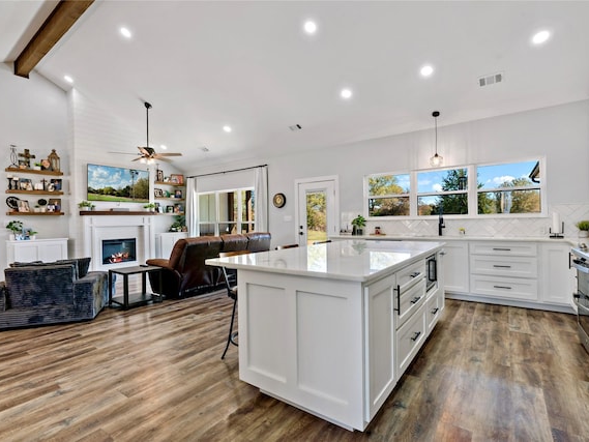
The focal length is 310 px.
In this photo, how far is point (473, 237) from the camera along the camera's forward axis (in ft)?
14.7

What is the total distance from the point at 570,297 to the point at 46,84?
10018mm

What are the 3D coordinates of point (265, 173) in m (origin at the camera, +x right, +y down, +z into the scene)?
(-0.69, -1.12, 7.28)

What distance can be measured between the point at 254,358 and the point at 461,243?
3.59 m

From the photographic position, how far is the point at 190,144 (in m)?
7.50

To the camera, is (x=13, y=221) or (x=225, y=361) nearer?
(x=225, y=361)

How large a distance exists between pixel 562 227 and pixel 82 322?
20.5 ft

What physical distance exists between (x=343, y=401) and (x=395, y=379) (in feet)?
1.57

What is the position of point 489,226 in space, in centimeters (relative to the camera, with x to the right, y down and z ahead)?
(296, 8, 481)

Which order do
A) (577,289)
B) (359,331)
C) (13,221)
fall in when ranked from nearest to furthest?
(359,331) < (577,289) < (13,221)

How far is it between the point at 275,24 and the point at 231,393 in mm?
3966

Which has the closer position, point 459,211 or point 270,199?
point 459,211

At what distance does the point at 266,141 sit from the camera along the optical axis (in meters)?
6.66

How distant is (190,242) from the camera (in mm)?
4548

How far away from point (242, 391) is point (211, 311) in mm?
2013

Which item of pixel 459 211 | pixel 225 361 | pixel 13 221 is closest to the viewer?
pixel 225 361

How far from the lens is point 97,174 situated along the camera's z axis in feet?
23.4

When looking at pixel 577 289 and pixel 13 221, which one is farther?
pixel 13 221

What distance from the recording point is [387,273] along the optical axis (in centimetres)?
182

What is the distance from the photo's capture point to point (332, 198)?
20.7ft

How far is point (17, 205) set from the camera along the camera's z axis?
244 inches

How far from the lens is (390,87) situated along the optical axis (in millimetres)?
4450

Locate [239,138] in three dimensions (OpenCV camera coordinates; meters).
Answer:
(-1.20, -1.80, 6.73)
